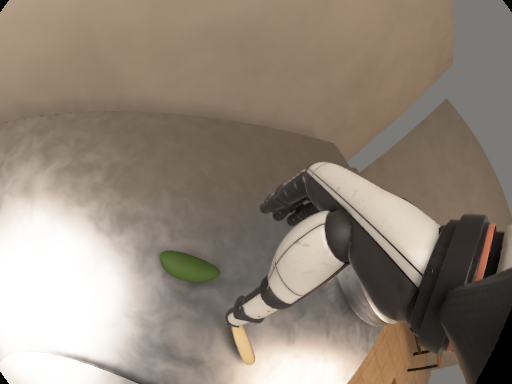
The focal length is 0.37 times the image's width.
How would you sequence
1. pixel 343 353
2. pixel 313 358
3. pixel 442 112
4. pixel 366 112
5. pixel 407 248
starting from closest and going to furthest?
pixel 407 248 → pixel 313 358 → pixel 343 353 → pixel 366 112 → pixel 442 112

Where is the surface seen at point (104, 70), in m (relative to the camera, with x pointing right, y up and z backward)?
(-0.508, 0.408, -0.391)

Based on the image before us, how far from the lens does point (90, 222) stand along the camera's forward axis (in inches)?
10.78

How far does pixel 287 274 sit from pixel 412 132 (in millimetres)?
3894

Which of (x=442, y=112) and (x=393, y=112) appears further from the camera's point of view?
(x=442, y=112)

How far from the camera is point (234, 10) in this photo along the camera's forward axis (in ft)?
1.343

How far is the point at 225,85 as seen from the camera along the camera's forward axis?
2.284 ft

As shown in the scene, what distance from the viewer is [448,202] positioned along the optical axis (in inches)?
80.80

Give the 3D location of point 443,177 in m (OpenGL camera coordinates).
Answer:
(3.265, 0.252, -2.114)

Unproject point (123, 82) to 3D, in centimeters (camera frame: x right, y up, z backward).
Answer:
(-47.1, 38.9, -47.3)

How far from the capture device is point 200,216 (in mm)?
427

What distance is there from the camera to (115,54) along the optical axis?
0.369 meters

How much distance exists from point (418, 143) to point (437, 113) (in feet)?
2.374

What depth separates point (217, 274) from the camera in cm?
34.4

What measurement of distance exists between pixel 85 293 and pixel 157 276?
0.155m

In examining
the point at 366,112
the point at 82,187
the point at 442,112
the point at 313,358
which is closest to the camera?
the point at 82,187

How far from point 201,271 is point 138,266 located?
0.416 ft

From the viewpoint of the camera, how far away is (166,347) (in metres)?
0.233

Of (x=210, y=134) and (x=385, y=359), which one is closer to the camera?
(x=210, y=134)

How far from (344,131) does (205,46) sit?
1328mm

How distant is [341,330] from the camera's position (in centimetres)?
43.8

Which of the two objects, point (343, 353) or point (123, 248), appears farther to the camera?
point (343, 353)

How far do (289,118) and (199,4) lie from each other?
0.806 m
